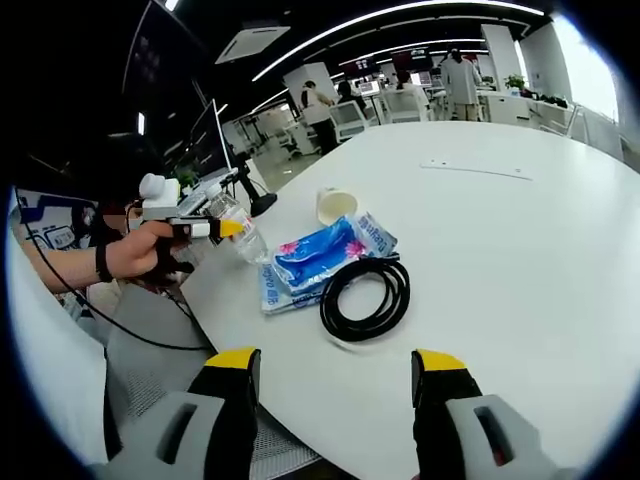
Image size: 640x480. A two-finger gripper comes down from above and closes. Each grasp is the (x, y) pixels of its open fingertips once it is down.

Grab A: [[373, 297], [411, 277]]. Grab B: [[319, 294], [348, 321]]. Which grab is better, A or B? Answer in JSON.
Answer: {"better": "A", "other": "finger_hits_object"}

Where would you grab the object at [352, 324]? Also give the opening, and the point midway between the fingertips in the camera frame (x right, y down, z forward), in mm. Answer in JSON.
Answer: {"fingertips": [[372, 297], [415, 278]], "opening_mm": 58, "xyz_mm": [77, 45, 244]}

